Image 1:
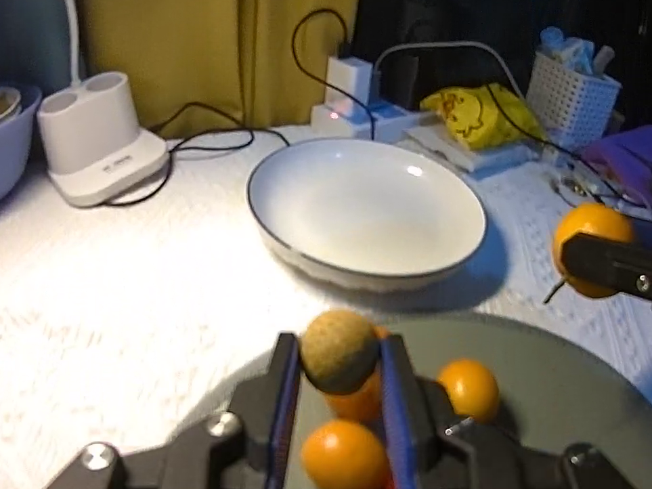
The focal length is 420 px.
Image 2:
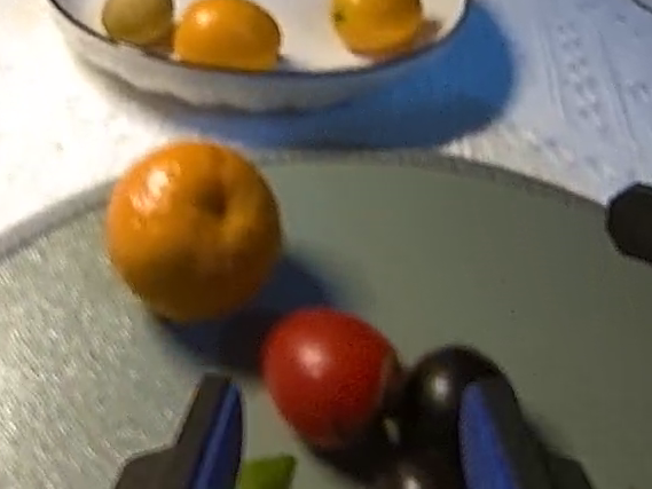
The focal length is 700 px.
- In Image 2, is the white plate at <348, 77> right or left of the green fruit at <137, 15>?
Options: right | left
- right
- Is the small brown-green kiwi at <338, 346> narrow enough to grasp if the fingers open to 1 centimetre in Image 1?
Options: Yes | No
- No
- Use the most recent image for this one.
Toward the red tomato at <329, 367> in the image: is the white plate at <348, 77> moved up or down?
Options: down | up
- down
